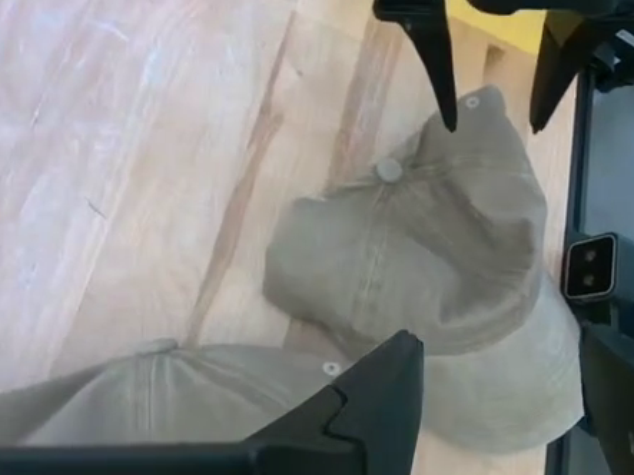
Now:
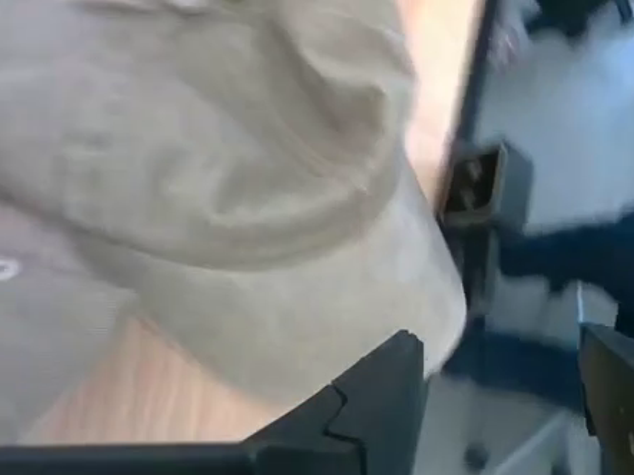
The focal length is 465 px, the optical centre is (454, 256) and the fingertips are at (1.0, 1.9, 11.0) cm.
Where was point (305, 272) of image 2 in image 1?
[487, 351]
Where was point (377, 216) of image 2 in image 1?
[532, 309]
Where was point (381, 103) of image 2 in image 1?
[530, 230]
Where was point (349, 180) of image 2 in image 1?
[518, 290]
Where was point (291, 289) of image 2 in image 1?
[479, 365]
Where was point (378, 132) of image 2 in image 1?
[531, 252]
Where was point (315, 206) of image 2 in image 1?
[498, 311]
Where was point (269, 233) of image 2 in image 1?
[470, 330]
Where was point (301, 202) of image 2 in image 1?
[489, 309]
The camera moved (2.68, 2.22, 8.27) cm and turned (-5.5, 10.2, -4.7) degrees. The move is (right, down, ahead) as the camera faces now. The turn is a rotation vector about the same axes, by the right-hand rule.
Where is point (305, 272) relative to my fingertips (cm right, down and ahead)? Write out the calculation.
Same point in image 1: (487, 351)
Lens distortion: small
Corrected for the turn = (487, 351) rotated by (5.5, -10.2, 4.7) degrees = (398, 304)
Shift in x = 398 - 305 = 93 px
Pixels from centre = 398 - 454 = -56 px
Depth = (focal length × move right - pixels from centre × move ahead) / shift = (465 × 2.68 - (-56) × 8.27) / 93 = (1246.2 - (-463.12)) / 93 = 1709.32 / 93 = 18.4 cm
Right of the camera = (x - centre x) × depth / focal length = (305 - 454) × 18.4 / 465 = -5.9 cm
Down from the camera = (y - centre y) × depth / focal length = (272 - 256) × 18.4 / 465 = 0.6 cm
From the fingertips = (right, down, depth) - fingertips = (-5.9, 0.6, 18.4) - (1.0, 1.9, 11.0) = (-6.9, -1.3, 7.4) cm
Is that point where the fingertips would close? no
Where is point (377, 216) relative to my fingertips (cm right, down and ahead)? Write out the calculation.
Same point in image 1: (532, 309)
Lens distortion: small
Corrected for the turn = (532, 309) rotated by (5.5, -10.2, 4.7) degrees = (446, 266)
Shift in x = 446 - 377 = 69 px
Pixels from centre = 446 - 454 = -8 px
Depth = (focal length × move right - pixels from centre × move ahead) / shift = (465 × 2.68 - (-8) × 8.27) / 69 = (1246.2 - (-66.16)) / 69 = 1312.36 / 69 = 19.0 cm
Right of the camera = (x - centre x) × depth / focal length = (377 - 454) × 19.0 / 465 = -3.1 cm
Down from the camera = (y - centre y) × depth / focal length = (216 - 256) × 19.0 / 465 = -1.6 cm
From the fingertips = (right, down, depth) - fingertips = (-3.1, -1.6, 19.0) - (1.0, 1.9, 11.0) = (-4.1, -3.5, 8.0) cm
Is that point where the fingertips would close? no
